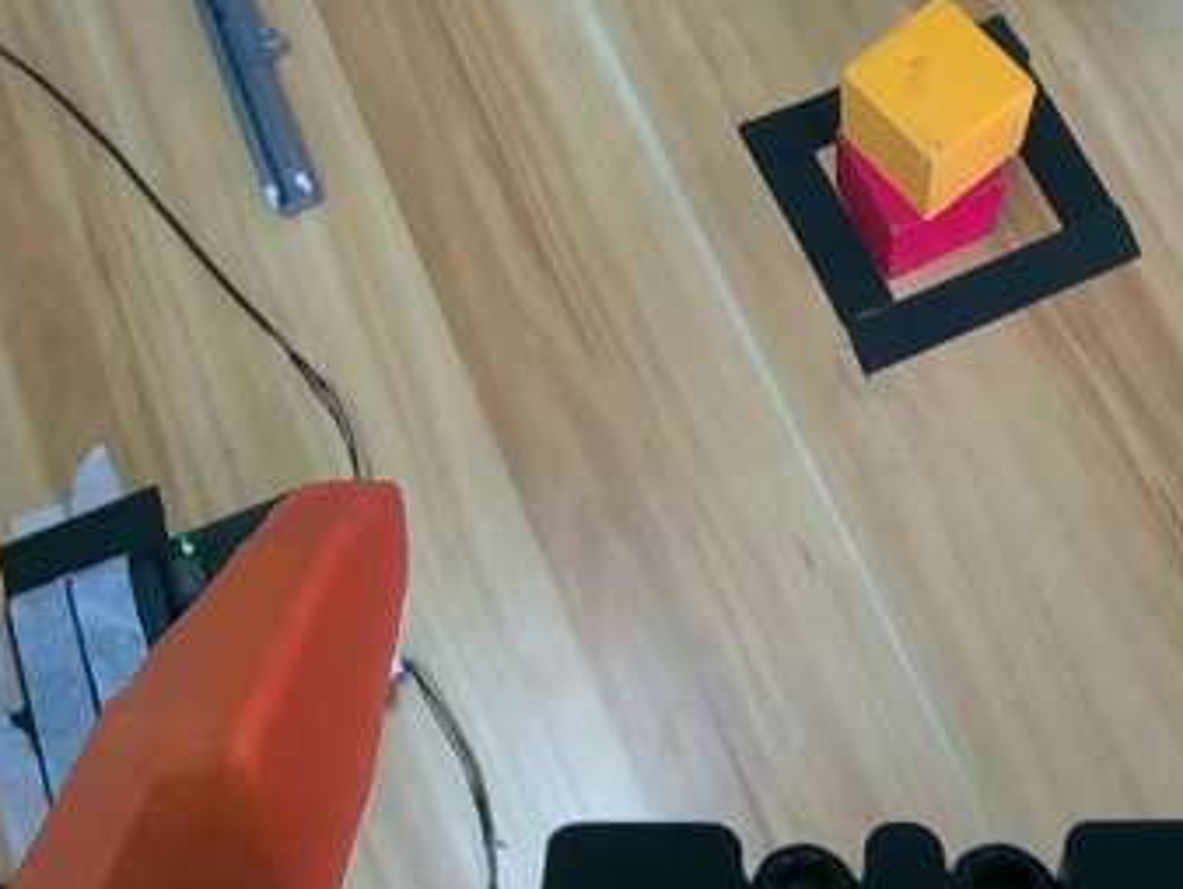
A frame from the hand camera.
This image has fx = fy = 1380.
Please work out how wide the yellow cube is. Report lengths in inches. Approximately 1.9 inches.
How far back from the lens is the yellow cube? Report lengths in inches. Approximately 15.3 inches.
